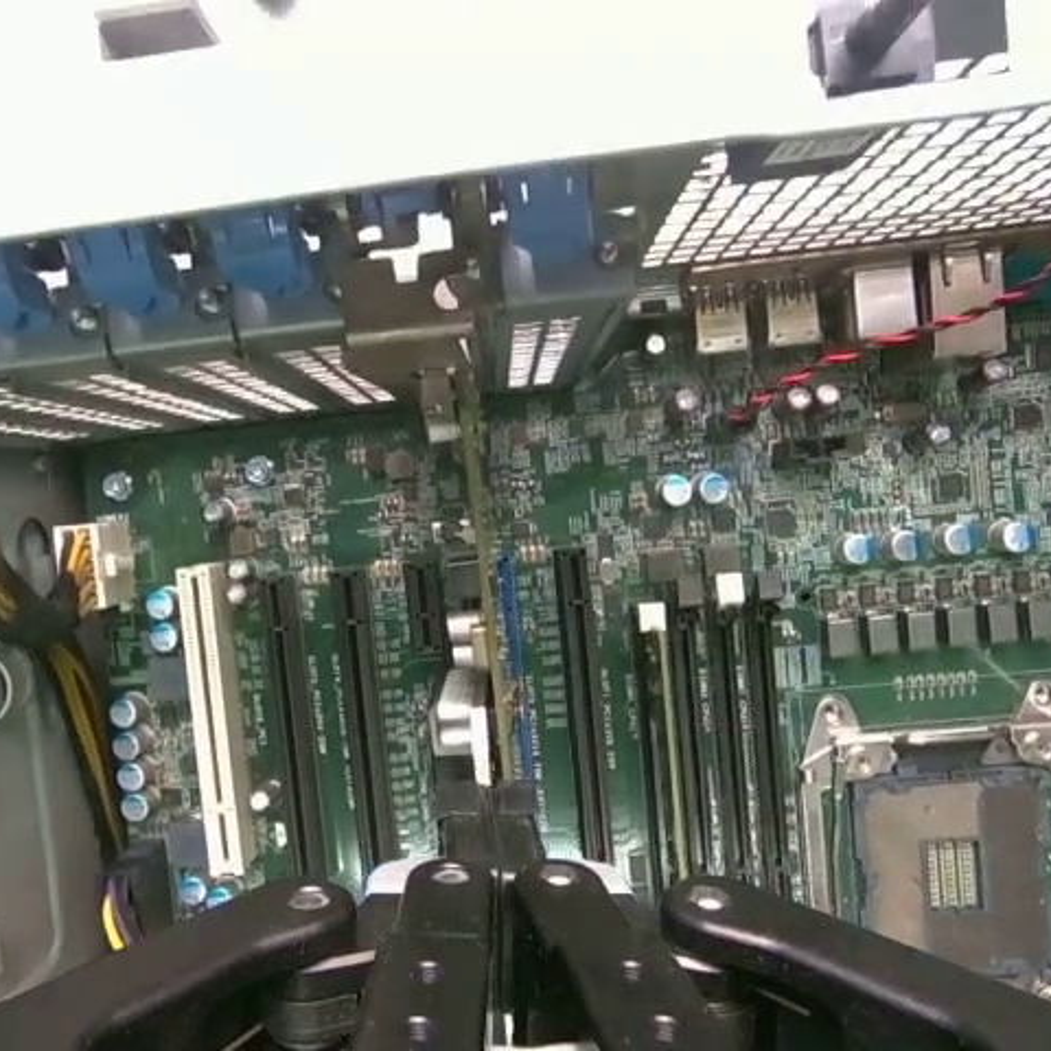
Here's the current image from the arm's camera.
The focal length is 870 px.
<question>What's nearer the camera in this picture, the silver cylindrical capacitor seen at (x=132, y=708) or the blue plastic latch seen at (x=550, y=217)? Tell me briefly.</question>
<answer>The blue plastic latch is closer to the camera.</answer>
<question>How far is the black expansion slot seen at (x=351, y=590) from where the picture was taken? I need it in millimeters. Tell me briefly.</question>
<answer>The black expansion slot seen at (x=351, y=590) sits about 239 millimetres away.</answer>
